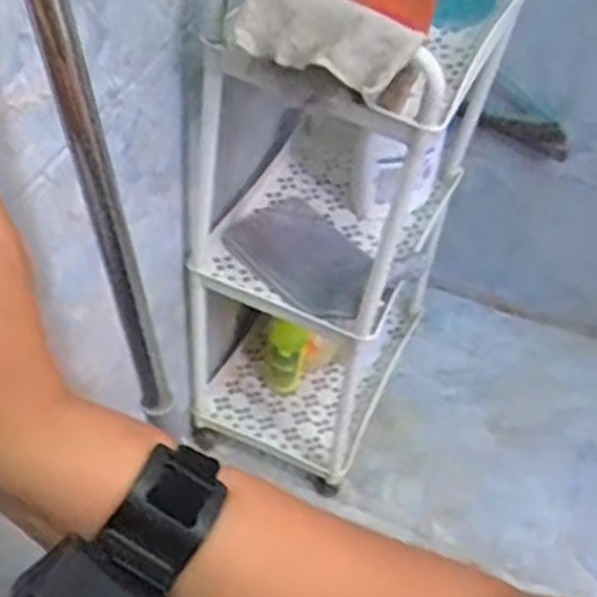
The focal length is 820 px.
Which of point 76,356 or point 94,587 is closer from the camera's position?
point 94,587

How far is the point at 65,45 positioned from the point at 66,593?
0.235 metres

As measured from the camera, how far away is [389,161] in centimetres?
87.5

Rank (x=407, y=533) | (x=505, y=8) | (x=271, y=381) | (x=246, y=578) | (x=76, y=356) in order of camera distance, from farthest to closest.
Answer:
(x=271, y=381) → (x=407, y=533) → (x=505, y=8) → (x=76, y=356) → (x=246, y=578)

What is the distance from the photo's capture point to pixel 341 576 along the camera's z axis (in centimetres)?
33.1

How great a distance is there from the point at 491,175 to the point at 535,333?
268mm

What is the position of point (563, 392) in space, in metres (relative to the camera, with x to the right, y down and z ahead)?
(0.379, 0.134, 1.174)

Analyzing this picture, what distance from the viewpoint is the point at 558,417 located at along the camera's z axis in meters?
1.150

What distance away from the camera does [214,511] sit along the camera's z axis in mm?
330

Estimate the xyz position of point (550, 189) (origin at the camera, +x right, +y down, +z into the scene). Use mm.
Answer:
(338, -146, 1100)

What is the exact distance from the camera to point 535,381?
1.182 m

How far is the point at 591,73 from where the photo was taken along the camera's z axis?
986 mm

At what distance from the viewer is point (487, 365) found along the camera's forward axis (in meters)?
1.197

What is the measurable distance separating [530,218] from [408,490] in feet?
1.379

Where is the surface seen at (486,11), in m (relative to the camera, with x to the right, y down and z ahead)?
(0.184, -0.281, 0.801)

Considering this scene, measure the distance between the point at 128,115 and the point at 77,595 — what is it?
1.404 feet

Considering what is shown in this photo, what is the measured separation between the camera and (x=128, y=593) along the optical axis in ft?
0.988

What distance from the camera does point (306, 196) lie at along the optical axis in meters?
0.993

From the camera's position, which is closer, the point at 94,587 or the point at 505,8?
the point at 94,587

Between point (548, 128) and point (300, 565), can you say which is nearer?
point (300, 565)

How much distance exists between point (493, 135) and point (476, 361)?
33.2 cm

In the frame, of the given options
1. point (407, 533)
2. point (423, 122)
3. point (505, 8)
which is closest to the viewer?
point (423, 122)

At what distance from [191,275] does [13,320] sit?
1.744 feet
